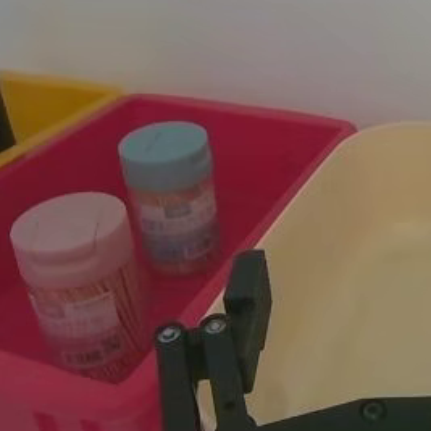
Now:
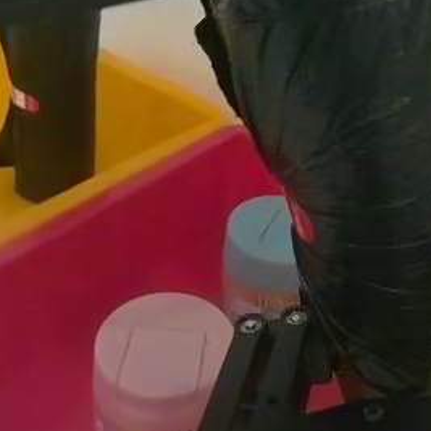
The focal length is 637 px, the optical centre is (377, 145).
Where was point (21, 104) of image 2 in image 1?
out of view
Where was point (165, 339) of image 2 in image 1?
[68, 218]
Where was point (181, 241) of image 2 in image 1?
hidden
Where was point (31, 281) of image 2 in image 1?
out of view
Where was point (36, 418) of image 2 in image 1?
out of view
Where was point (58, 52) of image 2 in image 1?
out of view
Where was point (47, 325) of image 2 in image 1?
out of view
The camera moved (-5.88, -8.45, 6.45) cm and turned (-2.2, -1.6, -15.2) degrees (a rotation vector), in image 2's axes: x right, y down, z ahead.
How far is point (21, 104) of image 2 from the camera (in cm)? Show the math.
In image 1: out of view, so can't triangulate
Depth ≈ 34.8 cm
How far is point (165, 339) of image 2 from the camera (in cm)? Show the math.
In image 1: (68, 218)
Lens distortion: small
Corrected for the turn = (68, 218) rotated by (2.2, 1.6, 15.2) degrees = (85, 113)
Parallax in y = 113 - 339 = -226 px
Pixels from centre = 113 - 145 = -32 px
Depth = (focal length * move down - pixels from centre * move ahead) / parallax = (637 * (-8.45) - (-32) * 6.45) / (-226) = (-5382.65 - (-206.4)) / (-226) = -5176.25 / (-226) = 22.9 cm
